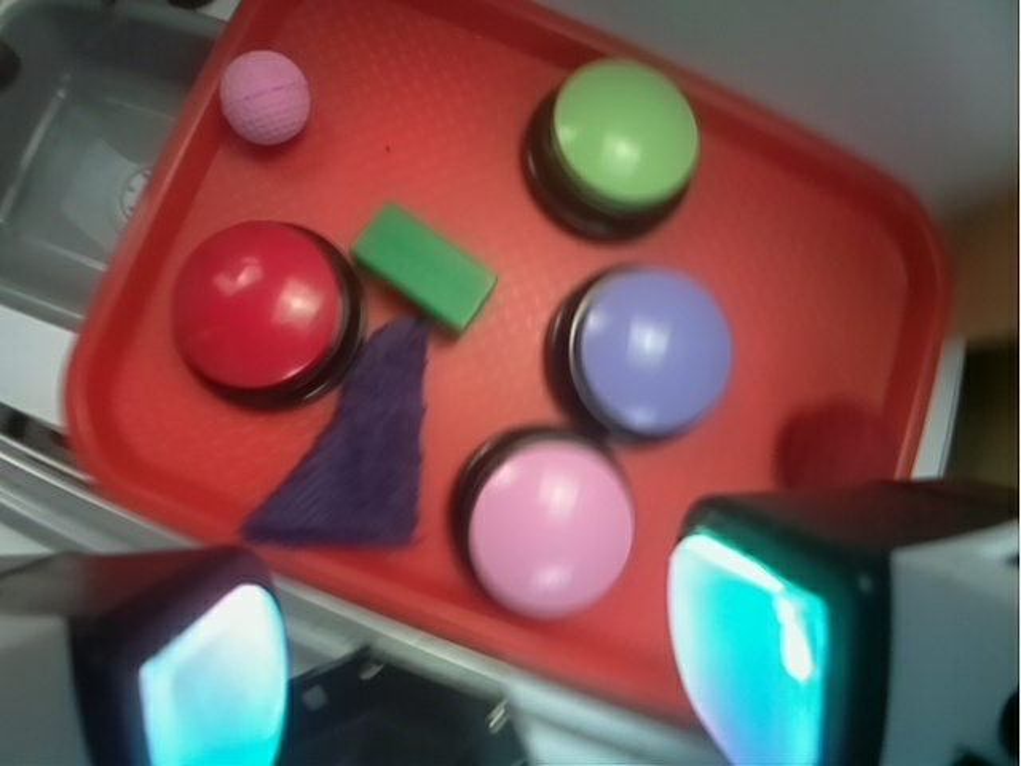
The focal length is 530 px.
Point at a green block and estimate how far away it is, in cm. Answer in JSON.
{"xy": [399, 248], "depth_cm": 22.4}
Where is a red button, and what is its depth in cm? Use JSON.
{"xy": [257, 296], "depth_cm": 21.2}
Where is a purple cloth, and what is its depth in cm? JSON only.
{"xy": [348, 493], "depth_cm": 23.1}
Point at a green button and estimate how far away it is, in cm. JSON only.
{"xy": [626, 131], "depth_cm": 23.5}
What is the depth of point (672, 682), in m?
0.25
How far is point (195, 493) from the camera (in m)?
0.23
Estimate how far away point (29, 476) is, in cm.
22.3
